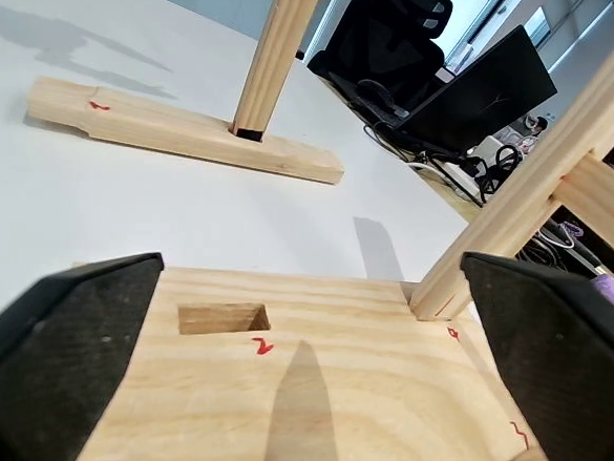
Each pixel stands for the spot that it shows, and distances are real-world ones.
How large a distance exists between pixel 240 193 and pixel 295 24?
12.0 cm

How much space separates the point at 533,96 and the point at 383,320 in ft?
2.501

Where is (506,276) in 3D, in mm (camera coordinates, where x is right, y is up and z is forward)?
(47, -11, 74)

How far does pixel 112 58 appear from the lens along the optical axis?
0.294 metres

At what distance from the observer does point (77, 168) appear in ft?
0.592

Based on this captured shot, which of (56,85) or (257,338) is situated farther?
(56,85)

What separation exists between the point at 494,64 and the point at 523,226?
0.509 m

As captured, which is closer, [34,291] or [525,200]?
[34,291]

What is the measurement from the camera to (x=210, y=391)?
0.337ft

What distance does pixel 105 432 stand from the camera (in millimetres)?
82

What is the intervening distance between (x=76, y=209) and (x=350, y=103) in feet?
2.040

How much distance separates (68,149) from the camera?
0.617 feet

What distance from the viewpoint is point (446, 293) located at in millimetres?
181

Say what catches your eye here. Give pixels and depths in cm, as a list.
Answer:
- seat board (376,338): 16.0 cm

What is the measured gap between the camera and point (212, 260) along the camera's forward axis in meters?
0.180

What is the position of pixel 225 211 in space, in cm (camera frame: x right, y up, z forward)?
(-5.6, 1.3, 21.7)

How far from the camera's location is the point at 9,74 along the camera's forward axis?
0.688 ft

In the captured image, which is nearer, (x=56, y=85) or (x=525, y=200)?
(x=525, y=200)
